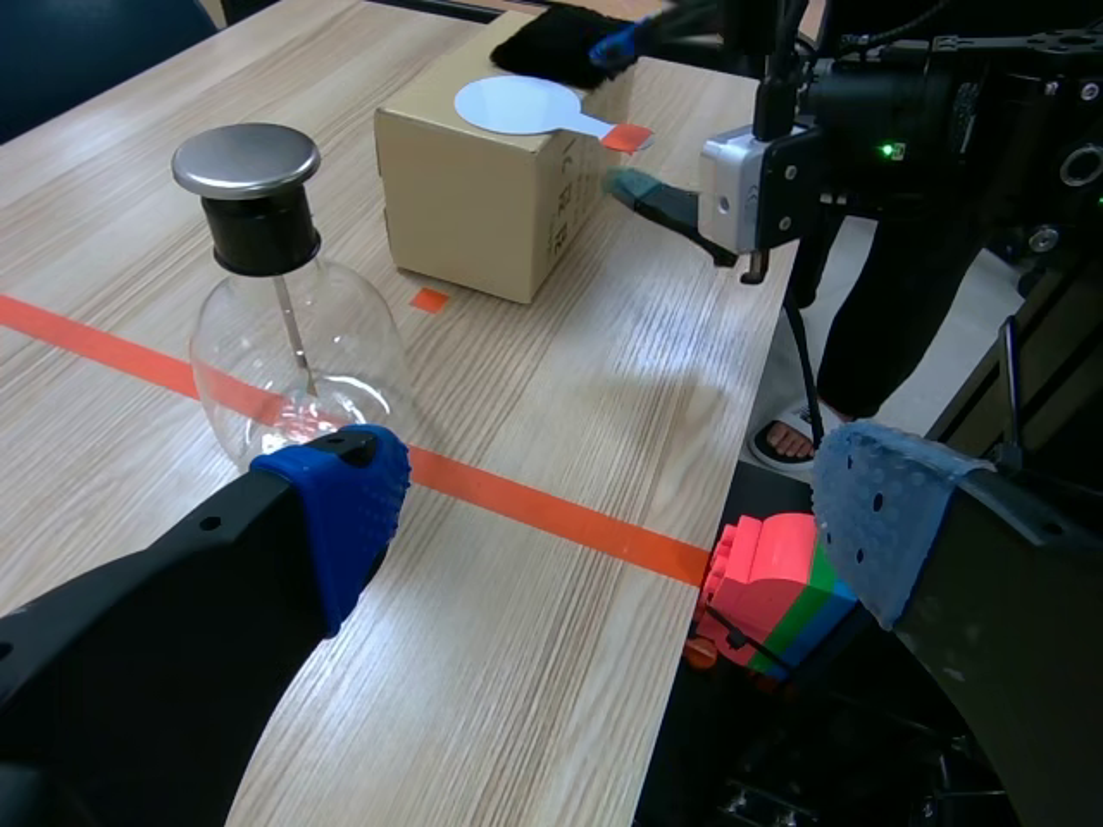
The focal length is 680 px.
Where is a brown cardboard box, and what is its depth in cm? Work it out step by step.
Position in the image: (488, 207)
Endpoints: (421, 74), (546, 274)
Size in the image = √((546 − 421)² + (274 − 74)²) = 236 px
True size ≈ 13.6 cm
Depth = focal length × true size / size in the image = 680 × 13.6 / 236 = 39.2 cm
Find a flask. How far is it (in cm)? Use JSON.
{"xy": [297, 348], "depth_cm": 28.0}
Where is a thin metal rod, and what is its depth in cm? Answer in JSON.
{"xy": [281, 285], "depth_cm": 26.6}
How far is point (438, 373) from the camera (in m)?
0.387
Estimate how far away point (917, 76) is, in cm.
25.0
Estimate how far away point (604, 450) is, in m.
0.357
